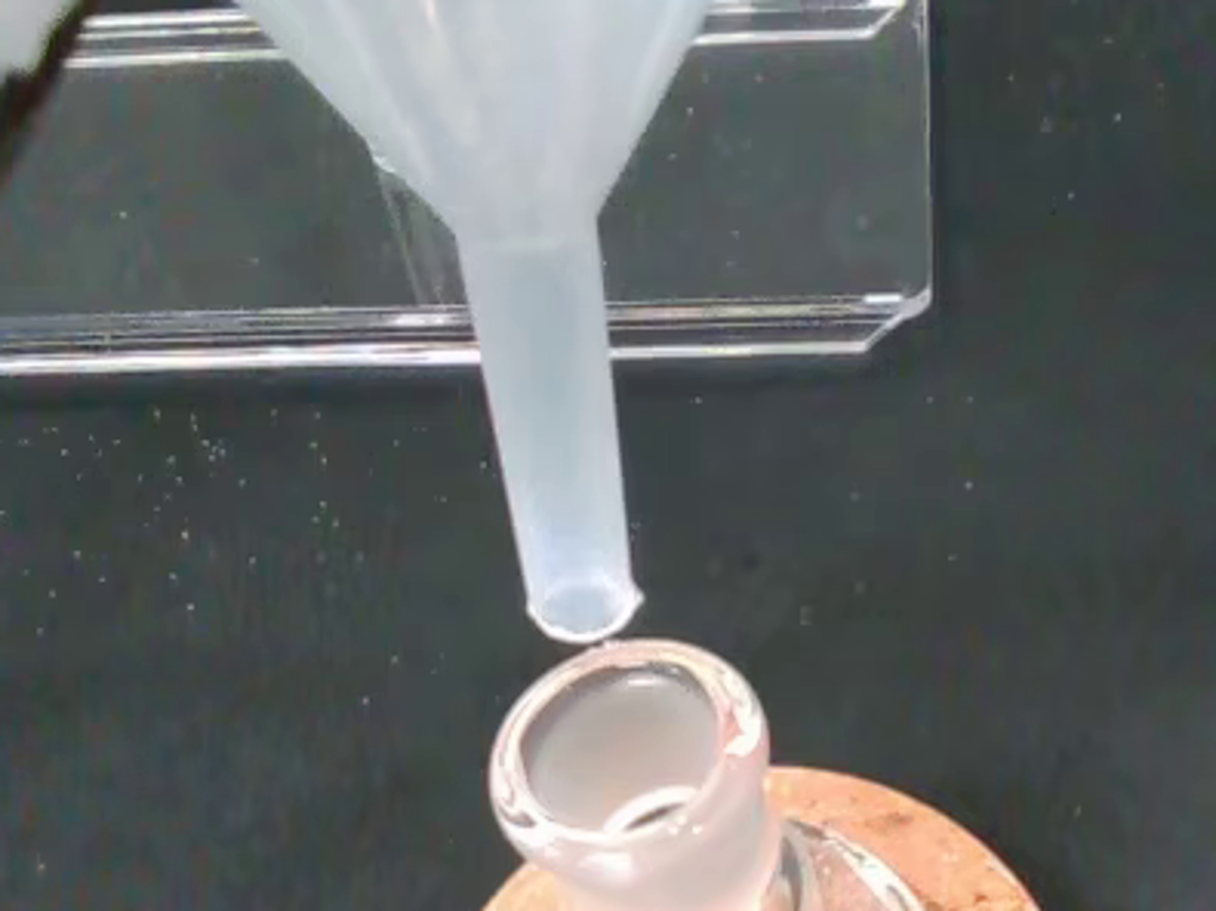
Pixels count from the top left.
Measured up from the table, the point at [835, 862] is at 5 cm.
